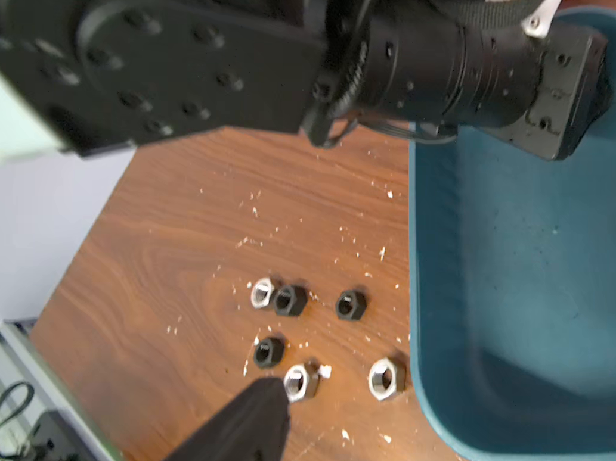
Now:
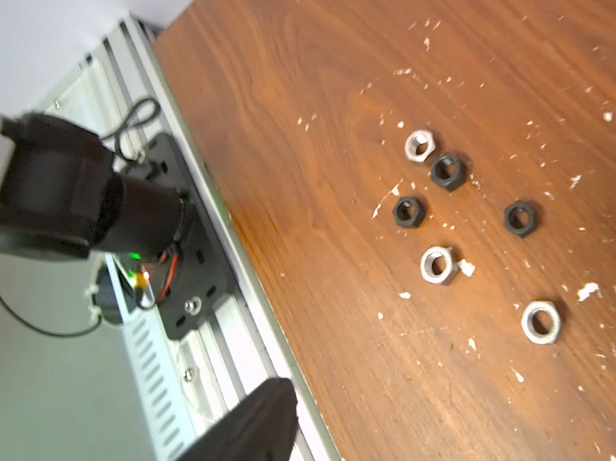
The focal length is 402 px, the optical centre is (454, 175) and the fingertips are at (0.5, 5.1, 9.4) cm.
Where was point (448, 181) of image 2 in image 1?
[288, 308]
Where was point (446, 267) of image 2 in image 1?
[303, 380]
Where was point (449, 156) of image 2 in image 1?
[284, 288]
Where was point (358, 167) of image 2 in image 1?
[224, 339]
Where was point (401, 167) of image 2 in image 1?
[257, 319]
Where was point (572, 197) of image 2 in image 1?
[383, 266]
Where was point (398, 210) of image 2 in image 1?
[258, 356]
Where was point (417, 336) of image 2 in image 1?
[301, 458]
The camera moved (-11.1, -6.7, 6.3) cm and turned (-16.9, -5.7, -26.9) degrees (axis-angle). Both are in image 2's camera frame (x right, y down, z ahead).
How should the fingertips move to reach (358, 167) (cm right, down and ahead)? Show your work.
In image 1: (224, 339)
Lens distortion: small
With the camera's turn undone = (224, 339) rotated by (16.9, 5.7, 26.9) degrees = (262, 111)
Parallax in x = 262 − 358 = -96 px
Pixels from centre = 262 − 454 = -192 px
Depth = (focal length × move right − pixels from centre × move ahead) ÷ parallax = (402 × (-11.1) − (-192) × 6.3) ÷ (-96) = (-4462.2 − (-1209.6)) ÷ (-96) = -3252.6 ÷ (-96) = 33.9 cm
Right of the camera = (x − centre x) × depth ÷ focal length = (358 − 454) × 33.9 ÷ 402 = -8.1 cm
Down from the camera = (y − centre y) × depth ÷ focal length = (167 − 175) × 33.9 ÷ 402 = -0.7 cm
From the fingertips = (right, down, depth) − fingertips = (-8.1, -0.7, 33.9) − (0.5, 5.1, 9.4) = (-8.6, -5.8, 24.5) cm
Is that point where the fingertips would close? no
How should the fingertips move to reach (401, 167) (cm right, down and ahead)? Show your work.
In image 1: (257, 319)
Lens distortion: small
With the camera's turn undone = (257, 319) rotated by (16.9, 5.7, 26.9) degrees = (294, 109)
Parallax in x = 294 − 401 = -107 px
Pixels from centre = 294 − 454 = -160 px
Depth = (focal length × move right − pixels from centre × move ahead) ÷ parallax = (402 × (-11.1) − (-160) × 6.3) ÷ (-107) = (-4462.2 − (-1008)) ÷ (-107) = -3454.2 ÷ (-107) = 32.3 cm
Right of the camera = (x − centre x) × depth ÷ focal length = (401 − 454) × 32.3 ÷ 402 = -4.3 cm
Down from the camera = (y − centre y) × depth ÷ focal length = (167 − 175) × 32.3 ÷ 402 = -0.6 cm
From the fingertips = (right, down, depth) − fingertips = (-4.3, -0.6, 32.3) − (0.5, 5.1, 9.4) = (-4.8, -5.7, 22.9) cm
Is that point where the fingertips would close? no
